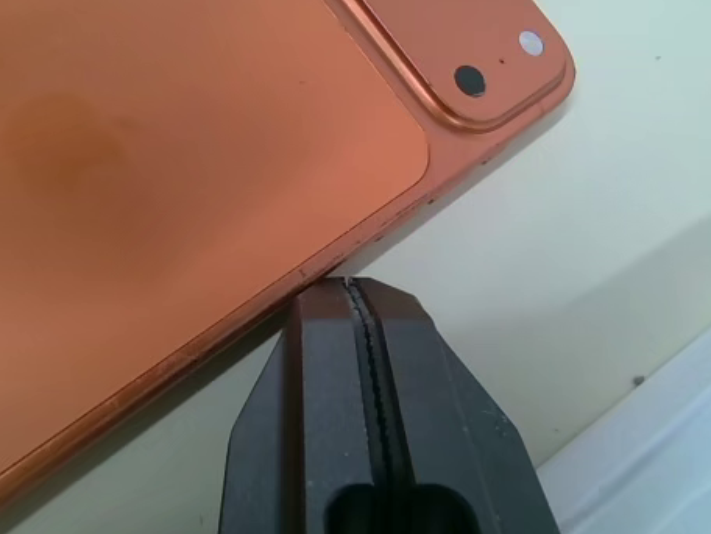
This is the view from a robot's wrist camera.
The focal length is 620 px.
<question>Depth estimate for the spot at <515, 241>, please. (in cm)</question>
<answer>Roughly 11.7 cm from the viewpoint.</answer>
<question>I want to know how far the spot at <387, 194> is from the camera. (in cm)</question>
<answer>The spot at <387, 194> sits about 10.2 cm away.</answer>
<question>Please determine how far apart the spot at <387, 194> and the spot at <515, 241> are. (in cm)</question>
<answer>My estimate is 2.9 cm.</answer>
<question>depth of the spot at <39, 409>
(in cm)</question>
<answer>I'd estimate 7.5 cm.</answer>
